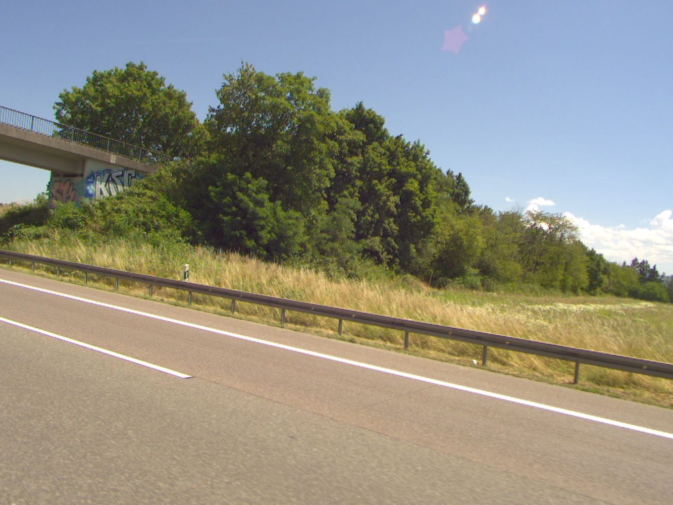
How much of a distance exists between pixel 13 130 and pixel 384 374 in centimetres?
2958

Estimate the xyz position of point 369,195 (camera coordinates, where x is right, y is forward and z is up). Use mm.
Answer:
(3227, 49114, 5333)

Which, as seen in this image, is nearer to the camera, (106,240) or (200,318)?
(200,318)

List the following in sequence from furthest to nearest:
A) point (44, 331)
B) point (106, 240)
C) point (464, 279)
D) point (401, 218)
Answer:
point (464, 279) > point (401, 218) > point (106, 240) > point (44, 331)

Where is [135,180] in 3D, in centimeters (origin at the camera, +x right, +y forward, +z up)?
(-1345, 3295, 463)

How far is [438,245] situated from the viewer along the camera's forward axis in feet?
171

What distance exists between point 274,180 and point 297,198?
213 cm

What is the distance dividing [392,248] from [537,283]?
41.8 metres

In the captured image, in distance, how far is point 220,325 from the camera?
40.9 feet

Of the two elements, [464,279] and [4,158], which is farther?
[464,279]

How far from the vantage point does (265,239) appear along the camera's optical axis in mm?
30911

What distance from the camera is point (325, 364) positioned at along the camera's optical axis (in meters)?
8.88

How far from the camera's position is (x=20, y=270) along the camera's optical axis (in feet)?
74.3

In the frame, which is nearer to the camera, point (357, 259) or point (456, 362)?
point (456, 362)

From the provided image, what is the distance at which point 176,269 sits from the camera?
22.3 metres

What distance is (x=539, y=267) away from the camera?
80303 millimetres

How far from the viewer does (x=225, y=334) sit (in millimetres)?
11541

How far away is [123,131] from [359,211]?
21.8 meters

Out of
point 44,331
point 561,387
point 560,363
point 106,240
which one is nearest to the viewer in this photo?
point 44,331

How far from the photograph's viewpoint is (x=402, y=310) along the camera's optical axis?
16849 millimetres

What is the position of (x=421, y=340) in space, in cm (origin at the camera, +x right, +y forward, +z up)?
(247, 1457, -248)

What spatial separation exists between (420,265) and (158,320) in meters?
37.4

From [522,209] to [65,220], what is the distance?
62688 mm
